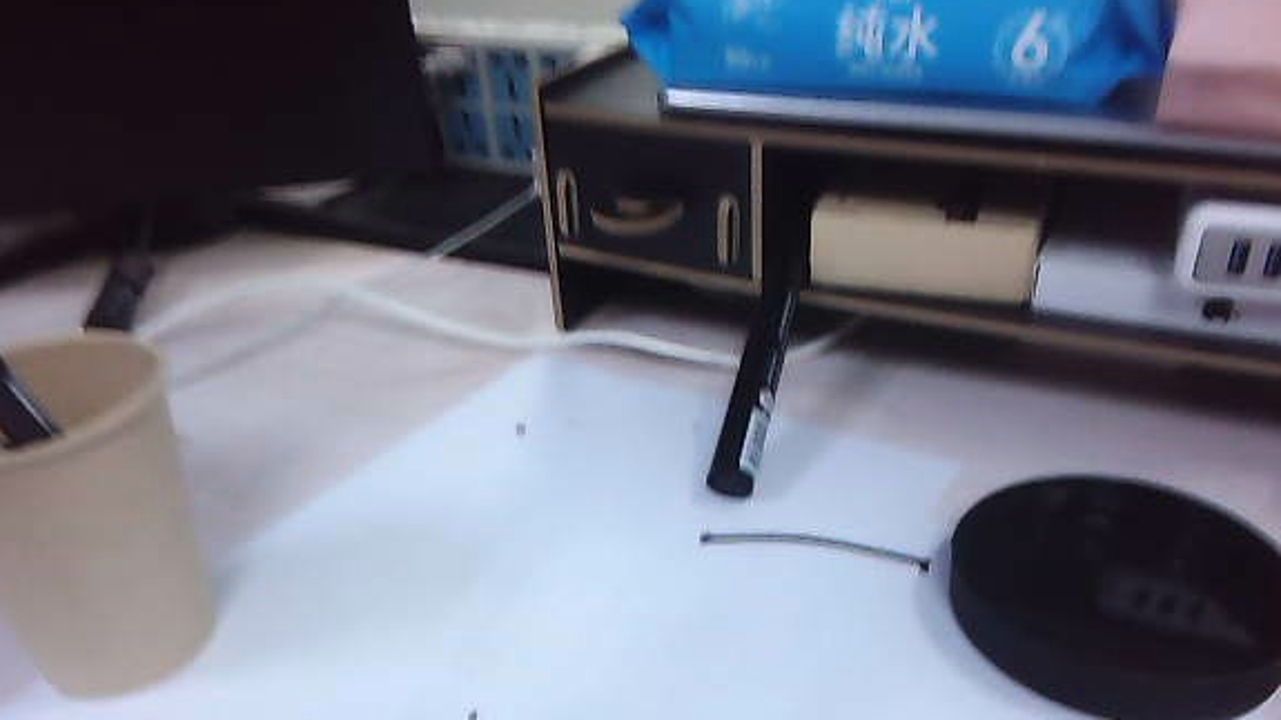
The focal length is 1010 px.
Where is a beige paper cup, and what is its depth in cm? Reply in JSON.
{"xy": [70, 524], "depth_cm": 27.5}
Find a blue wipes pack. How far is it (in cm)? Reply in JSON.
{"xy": [1030, 18], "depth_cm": 35.6}
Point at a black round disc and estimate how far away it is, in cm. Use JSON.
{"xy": [1123, 598], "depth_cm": 31.6}
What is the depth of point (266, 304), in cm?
56.1
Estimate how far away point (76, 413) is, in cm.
32.2
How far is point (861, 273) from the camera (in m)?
0.428
